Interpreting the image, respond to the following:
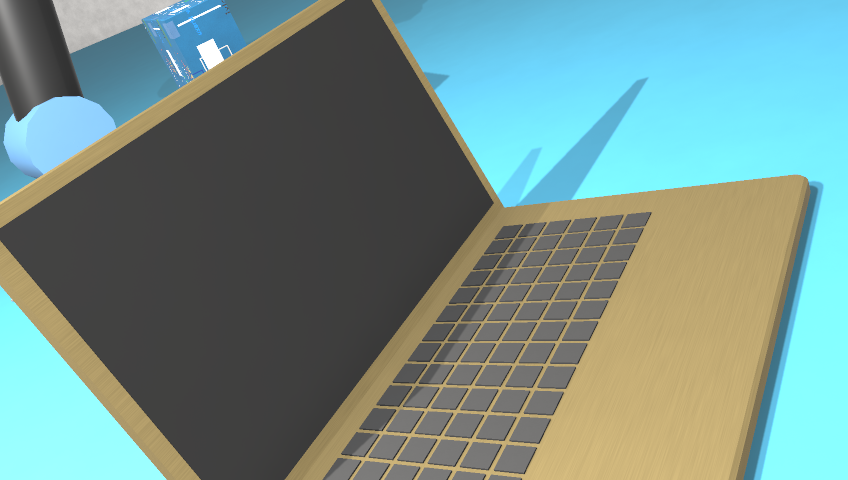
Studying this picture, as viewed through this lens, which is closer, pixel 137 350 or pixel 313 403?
pixel 137 350

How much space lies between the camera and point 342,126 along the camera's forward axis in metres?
0.511

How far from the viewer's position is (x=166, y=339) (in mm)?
389

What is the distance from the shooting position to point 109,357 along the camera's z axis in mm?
366

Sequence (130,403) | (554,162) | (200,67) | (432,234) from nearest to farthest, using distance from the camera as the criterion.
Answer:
(130,403), (432,234), (554,162), (200,67)

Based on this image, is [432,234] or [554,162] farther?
[554,162]

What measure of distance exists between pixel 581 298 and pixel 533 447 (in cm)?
11.9

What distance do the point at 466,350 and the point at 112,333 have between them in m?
0.197

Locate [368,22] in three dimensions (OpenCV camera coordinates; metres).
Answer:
(-0.038, -0.149, 0.553)

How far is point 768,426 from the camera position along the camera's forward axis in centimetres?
35.4

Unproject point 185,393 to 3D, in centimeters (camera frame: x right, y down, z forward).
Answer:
(-11.5, 7.4, 39.0)

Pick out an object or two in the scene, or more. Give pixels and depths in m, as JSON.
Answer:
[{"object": "laptop", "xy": [391, 286], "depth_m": 0.511}]

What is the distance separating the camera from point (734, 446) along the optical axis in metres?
0.336

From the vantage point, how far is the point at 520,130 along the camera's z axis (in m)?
0.783

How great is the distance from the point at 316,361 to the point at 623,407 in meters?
0.170

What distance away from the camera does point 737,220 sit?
0.480 m

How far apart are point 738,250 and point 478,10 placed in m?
0.965

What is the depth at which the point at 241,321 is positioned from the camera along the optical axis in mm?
423
